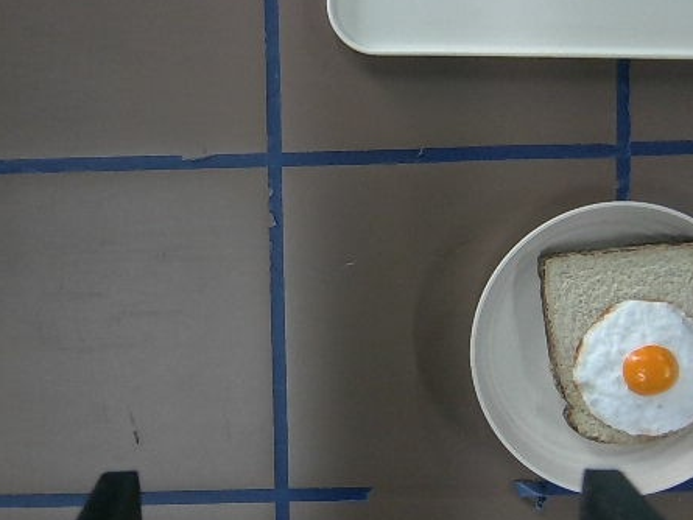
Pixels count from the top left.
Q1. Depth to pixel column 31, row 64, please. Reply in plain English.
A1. In camera coordinates, pixel column 31, row 64 has a depth of 47.9 cm.

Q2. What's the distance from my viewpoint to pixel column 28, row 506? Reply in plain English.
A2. Measured from the camera, pixel column 28, row 506 is 51.1 cm away.

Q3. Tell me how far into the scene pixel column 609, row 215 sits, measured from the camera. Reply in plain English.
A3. The distance between the lens and pixel column 609, row 215 is 49.0 cm.

